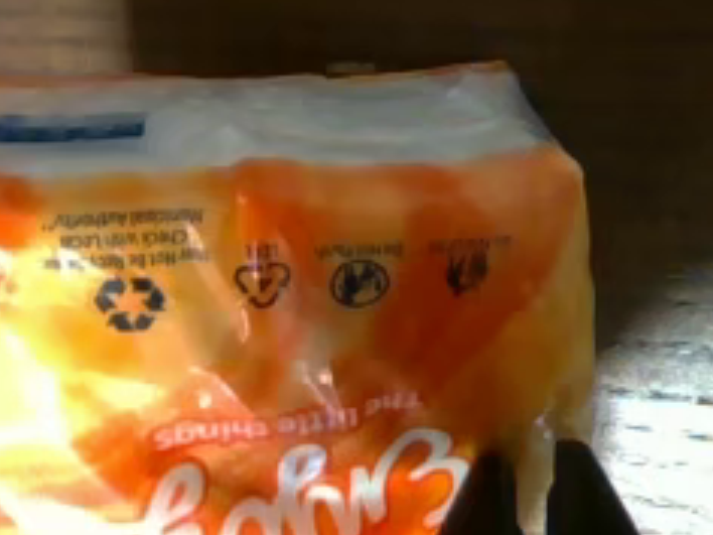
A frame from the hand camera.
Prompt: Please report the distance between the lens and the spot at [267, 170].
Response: 8 centimeters.

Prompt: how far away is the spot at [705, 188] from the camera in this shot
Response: 9 centimeters.

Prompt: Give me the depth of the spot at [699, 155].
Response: 9 centimeters.

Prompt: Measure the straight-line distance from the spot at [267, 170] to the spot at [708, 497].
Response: 6 centimeters.

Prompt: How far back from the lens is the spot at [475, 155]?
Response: 8 centimeters.

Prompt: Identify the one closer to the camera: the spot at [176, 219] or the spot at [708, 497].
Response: The spot at [176, 219].

